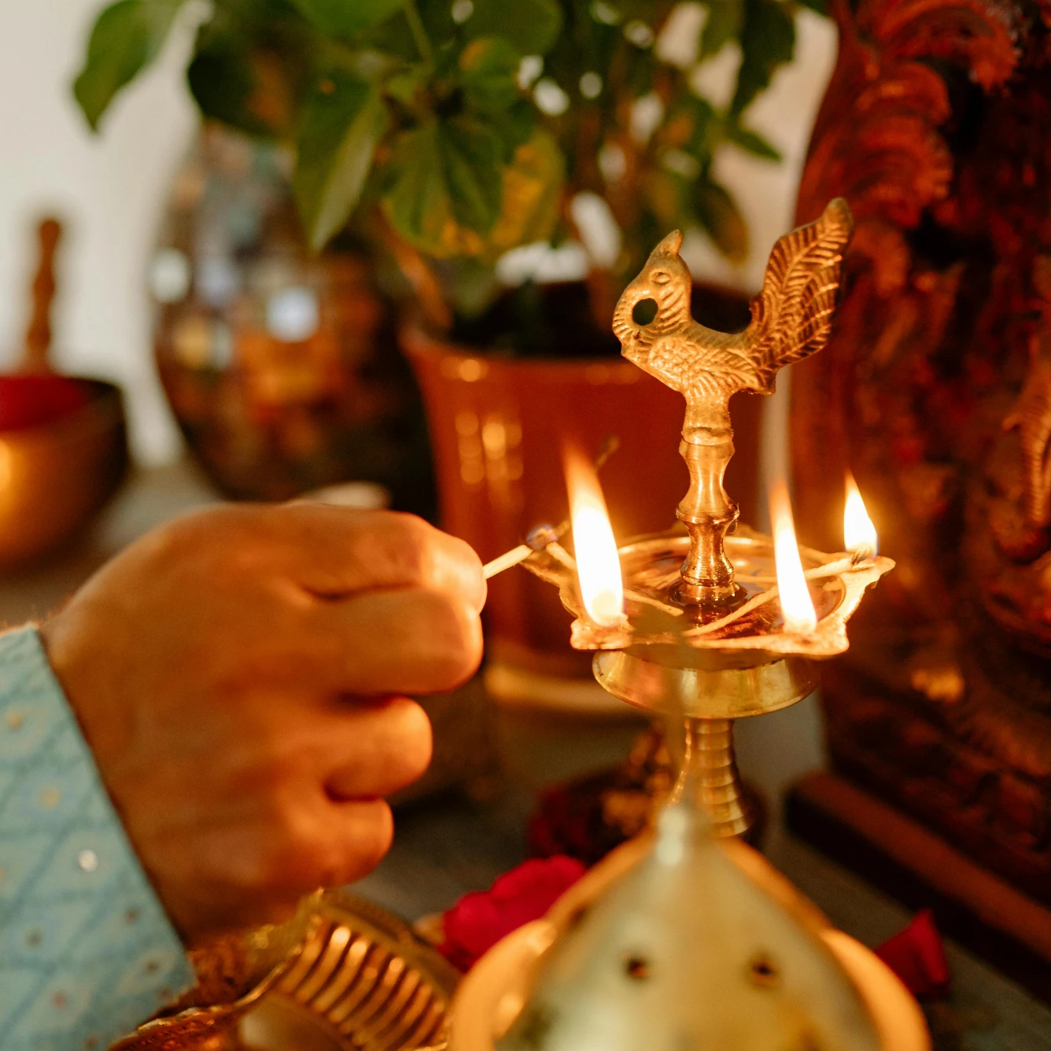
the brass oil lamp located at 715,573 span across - 0.087m
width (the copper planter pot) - 0.137m
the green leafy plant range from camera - 0.601m
